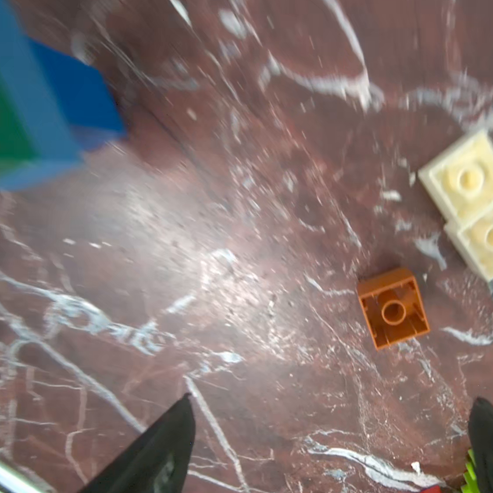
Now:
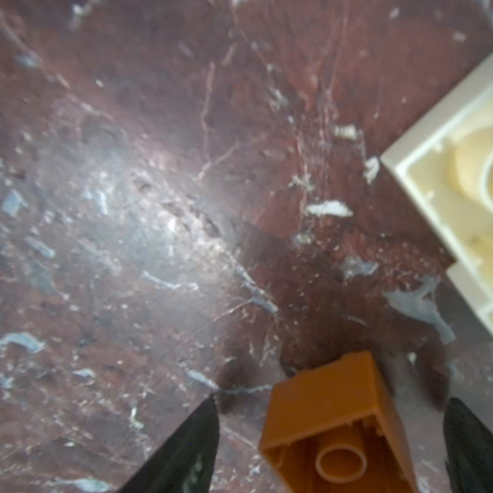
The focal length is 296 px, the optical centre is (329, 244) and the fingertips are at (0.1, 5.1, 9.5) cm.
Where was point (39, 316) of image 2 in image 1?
[239, 241]
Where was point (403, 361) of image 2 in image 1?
[421, 278]
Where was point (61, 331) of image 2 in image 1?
[247, 252]
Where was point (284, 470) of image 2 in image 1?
[367, 313]
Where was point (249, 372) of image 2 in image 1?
[340, 281]
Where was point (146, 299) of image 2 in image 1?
[296, 235]
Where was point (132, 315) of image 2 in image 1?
[287, 243]
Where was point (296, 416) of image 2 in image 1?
[377, 282]
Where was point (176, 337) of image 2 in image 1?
[307, 257]
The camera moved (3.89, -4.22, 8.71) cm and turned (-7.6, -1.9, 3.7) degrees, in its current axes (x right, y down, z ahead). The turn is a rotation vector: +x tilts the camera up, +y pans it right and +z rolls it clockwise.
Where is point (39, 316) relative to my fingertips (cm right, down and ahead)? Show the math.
Same point in image 1: (239, 241)
Lens distortion: small
Corrected for the turn = (239, 241) rotated by (7.6, 1.9, -3.7) degrees = (248, 207)
Disparity in x = 248 - 39 = 209 px
Pixels from centre = 248 - 329 = -81 px
Depth = (focal length * move right - pixels from centre * move ahead) / disparity = (296 * 3.89 - (-81) * 8.71) / 209 = (1151.44 - (-705.51)) / 209 = 1856.95 / 209 = 8.9 cm
Right of the camera: about -8.7 cm
Down from the camera: about 2.0 cm
Offset = (right, down, depth) - fingertips = (-8.7, 2.0, 8.9) - (0.1, 5.1, 9.5) = (-8.8, -3.1, -0.6) cm
Between the fingers? no
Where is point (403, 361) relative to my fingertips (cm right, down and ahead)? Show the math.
Same point in image 1: (421, 278)
Lens distortion: small
Corrected for the turn = (421, 278) rotated by (7.6, 1.9, -3.7) degrees = (432, 232)
Disparity in y = 232 - 361 = -129 px
Pixels from centre = 232 - 244 = -12 px
Depth = (focal length * move down - pixels from centre * move ahead) / disparity = (296 * (-4.22) - (-12) * 8.71) / (-129) = (-1249.12 - (-104.52)) / (-129) = -1144.6 / (-129) = 8.9 cm
Right of the camera: about 2.2 cm
Down from the camera: about 3.3 cm
Offset = (right, down, depth) - fingertips = (2.2, 3.3, 8.9) - (0.1, 5.1, 9.5) = (2.1, -1.8, -0.6) cm
Between the fingers? no
